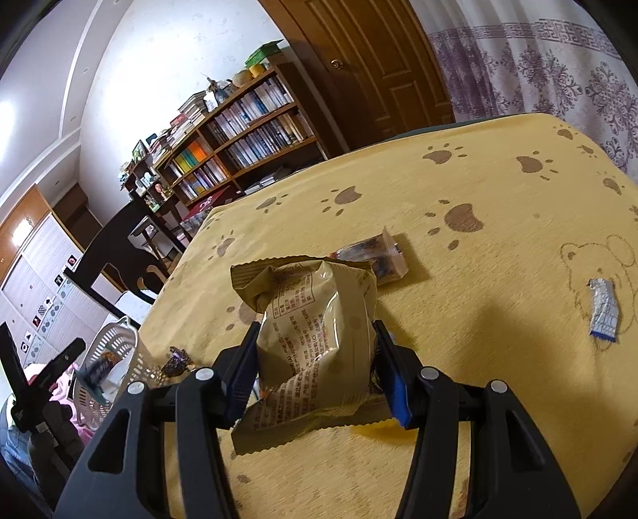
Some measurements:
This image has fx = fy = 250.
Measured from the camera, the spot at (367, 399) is 88 millimeters away.
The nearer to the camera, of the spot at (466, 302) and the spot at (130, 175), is the spot at (466, 302).
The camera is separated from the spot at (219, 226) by 471 millimeters.
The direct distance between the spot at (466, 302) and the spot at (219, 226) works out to 455 millimeters.
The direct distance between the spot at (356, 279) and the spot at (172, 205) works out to 2599 millimeters.
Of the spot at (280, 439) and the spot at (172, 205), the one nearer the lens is the spot at (280, 439).
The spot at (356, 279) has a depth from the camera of 99 millimeters.
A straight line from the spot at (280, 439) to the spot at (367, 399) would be 38 millimeters long.
